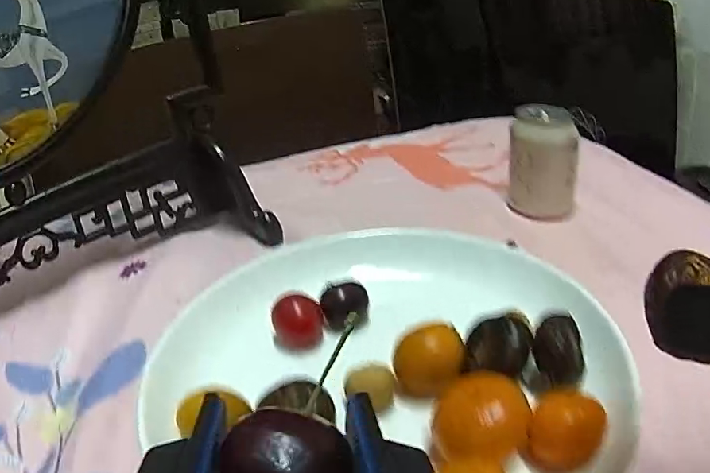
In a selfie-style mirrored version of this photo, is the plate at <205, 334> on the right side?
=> Yes
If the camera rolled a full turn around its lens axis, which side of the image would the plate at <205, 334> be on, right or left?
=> Left
